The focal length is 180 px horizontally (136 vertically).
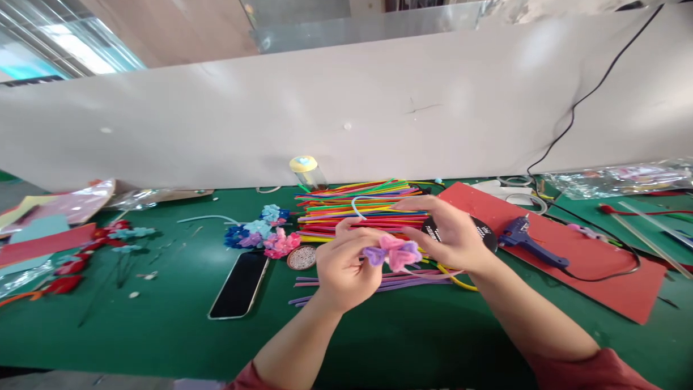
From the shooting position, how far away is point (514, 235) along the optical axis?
320mm

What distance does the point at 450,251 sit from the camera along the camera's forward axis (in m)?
0.153

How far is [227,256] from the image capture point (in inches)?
19.03

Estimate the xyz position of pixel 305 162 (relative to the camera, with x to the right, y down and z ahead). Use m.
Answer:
(-0.101, -0.109, 0.468)

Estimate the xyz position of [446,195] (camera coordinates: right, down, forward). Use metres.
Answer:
(0.277, 0.003, 0.458)

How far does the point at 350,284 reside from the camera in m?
0.148

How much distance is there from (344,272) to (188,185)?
0.864 meters

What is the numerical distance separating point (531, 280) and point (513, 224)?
14.1 centimetres

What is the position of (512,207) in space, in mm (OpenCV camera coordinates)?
(411, 41, 387)

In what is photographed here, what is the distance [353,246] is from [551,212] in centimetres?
54.5

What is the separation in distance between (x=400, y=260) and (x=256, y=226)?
0.407 metres

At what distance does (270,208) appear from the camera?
490 mm

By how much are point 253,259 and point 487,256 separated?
459 millimetres

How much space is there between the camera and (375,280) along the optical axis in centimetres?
15.3

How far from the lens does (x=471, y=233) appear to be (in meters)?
0.151

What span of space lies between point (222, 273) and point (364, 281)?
43.1cm

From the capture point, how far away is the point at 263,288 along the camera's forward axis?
0.393m

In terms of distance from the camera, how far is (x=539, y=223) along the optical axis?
344 millimetres
